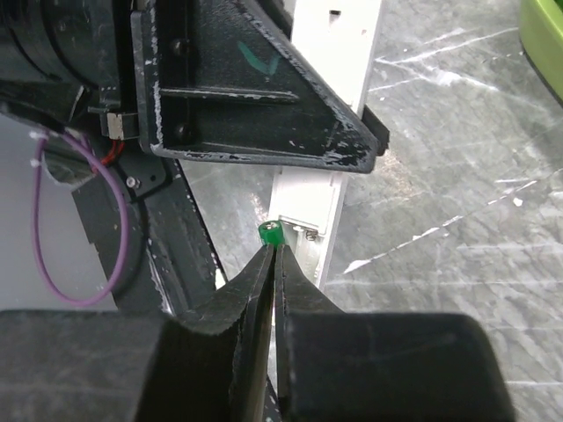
1. Is the green bowl at (540, 15) leftwards compared to the claw?
No
2. How far away along the pointing direction is the green bowl at (540, 15) from the gripper fingertips? Roughly is fine. Use a full sentence.
Looking down the gripper's axis, the fingertips are behind the green bowl at (540, 15) by 0.16 metres.
